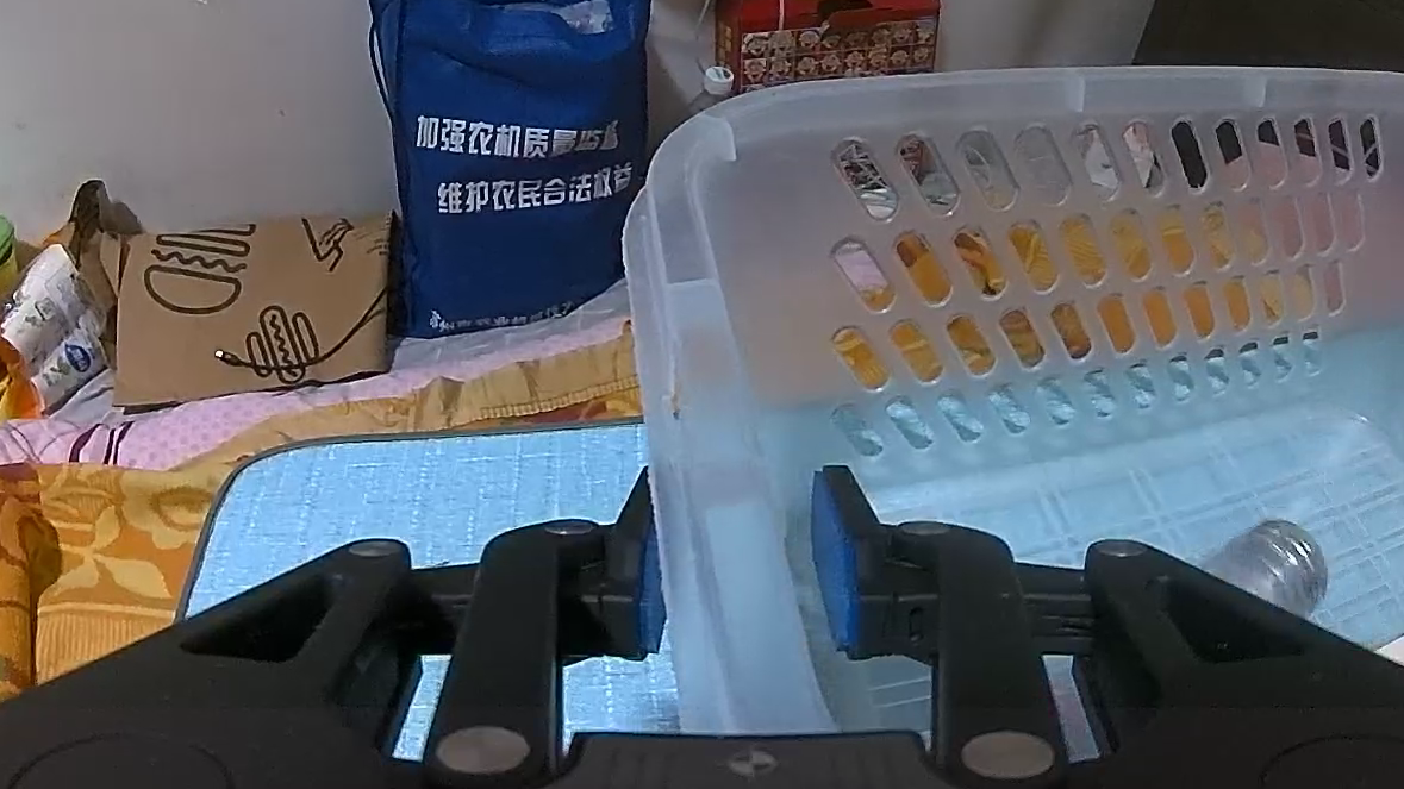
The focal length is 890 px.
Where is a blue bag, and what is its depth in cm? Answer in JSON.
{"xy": [507, 77], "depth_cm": 75.4}
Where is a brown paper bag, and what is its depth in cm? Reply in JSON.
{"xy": [269, 304], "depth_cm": 80.7}
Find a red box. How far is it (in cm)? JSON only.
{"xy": [859, 19], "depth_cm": 97.1}
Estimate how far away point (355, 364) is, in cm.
79.6
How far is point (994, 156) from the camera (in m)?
0.206
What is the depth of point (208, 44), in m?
0.741
